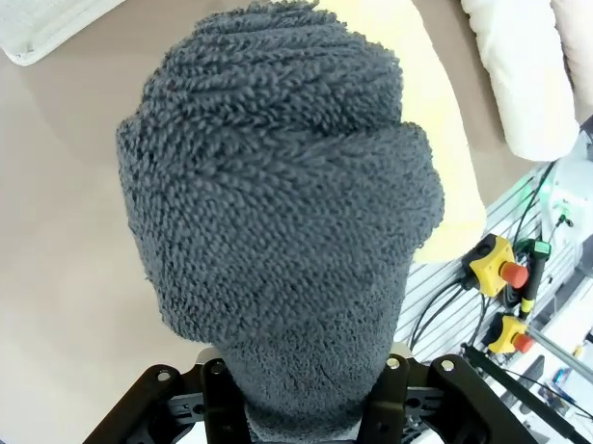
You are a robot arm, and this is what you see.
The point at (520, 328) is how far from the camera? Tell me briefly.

It's roughly 62.1 centimetres from the lens.

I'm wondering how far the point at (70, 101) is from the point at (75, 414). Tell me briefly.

28.4 centimetres

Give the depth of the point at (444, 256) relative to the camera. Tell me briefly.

Roughly 24.4 centimetres from the viewpoint.

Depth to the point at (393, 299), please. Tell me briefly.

It's 7.8 centimetres away.

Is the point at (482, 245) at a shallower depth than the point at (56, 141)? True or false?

False

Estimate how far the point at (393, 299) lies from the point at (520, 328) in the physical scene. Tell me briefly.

roughly 74.3 centimetres

